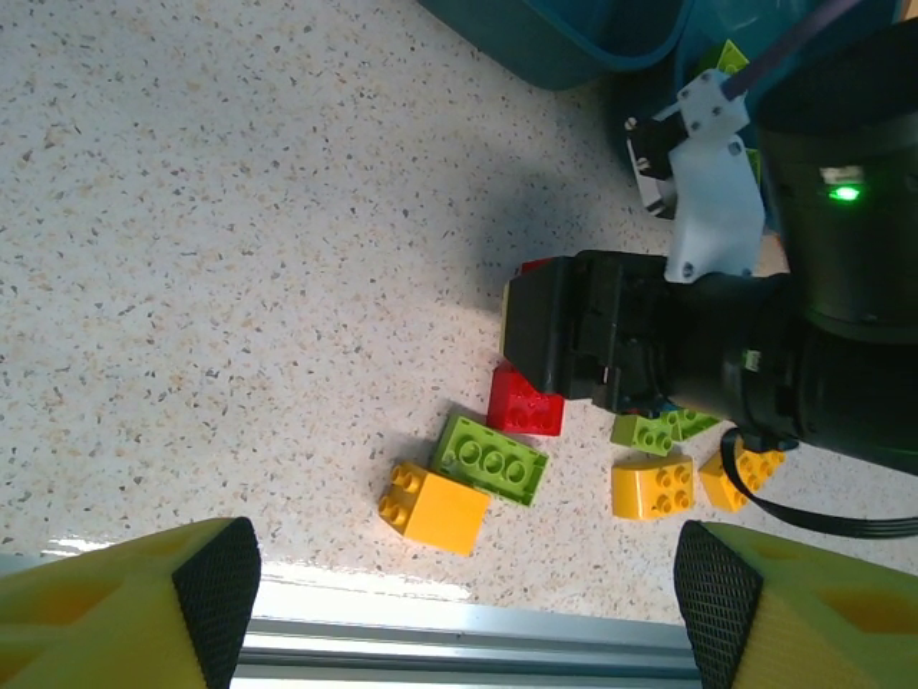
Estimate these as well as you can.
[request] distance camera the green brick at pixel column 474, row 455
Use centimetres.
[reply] 29.7 cm.
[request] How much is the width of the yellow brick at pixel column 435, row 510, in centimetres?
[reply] 3.1 cm.
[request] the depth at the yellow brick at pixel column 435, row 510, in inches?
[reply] 10.4 in.
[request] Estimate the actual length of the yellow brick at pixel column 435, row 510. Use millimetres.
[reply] 48 mm.
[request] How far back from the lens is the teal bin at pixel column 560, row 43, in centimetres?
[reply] 26.3 cm.
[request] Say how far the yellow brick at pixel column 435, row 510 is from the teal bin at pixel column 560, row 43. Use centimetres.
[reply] 22.8 cm.
